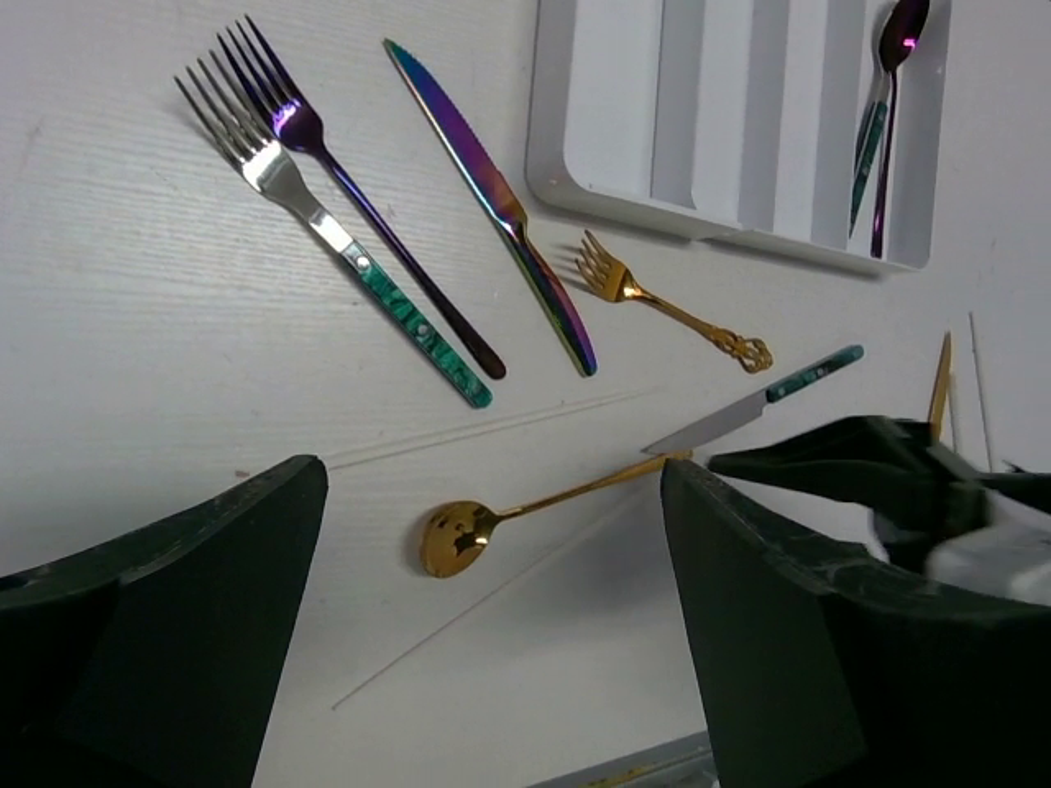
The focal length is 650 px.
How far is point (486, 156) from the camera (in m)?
0.359
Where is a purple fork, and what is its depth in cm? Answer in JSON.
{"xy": [279, 99], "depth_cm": 30.6}
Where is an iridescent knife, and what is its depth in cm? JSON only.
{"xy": [498, 201], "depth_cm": 36.4}
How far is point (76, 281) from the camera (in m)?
0.275
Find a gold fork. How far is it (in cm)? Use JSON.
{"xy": [603, 271], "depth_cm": 40.2}
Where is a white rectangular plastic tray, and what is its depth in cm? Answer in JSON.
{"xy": [692, 119], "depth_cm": 39.0}
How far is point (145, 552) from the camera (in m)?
0.088
